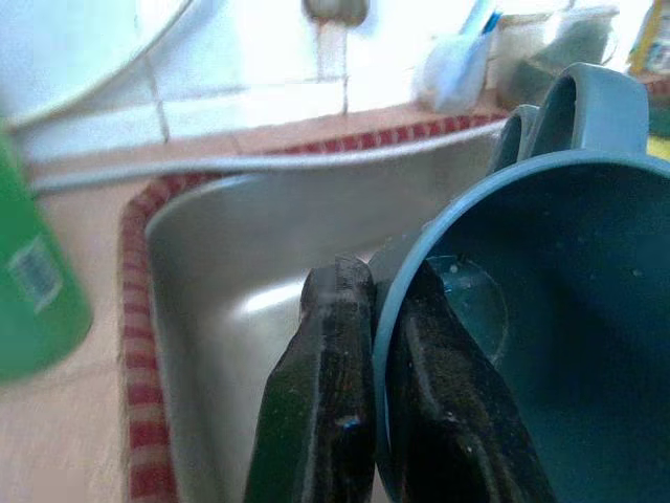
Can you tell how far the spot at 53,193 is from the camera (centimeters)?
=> About 31.2 cm
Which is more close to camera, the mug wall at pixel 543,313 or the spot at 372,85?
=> The mug wall at pixel 543,313
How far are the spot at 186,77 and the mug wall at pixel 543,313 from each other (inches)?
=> About 13.8 in
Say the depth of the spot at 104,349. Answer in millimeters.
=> About 196 mm
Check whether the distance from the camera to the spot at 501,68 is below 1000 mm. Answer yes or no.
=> Yes
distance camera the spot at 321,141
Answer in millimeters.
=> About 391 mm
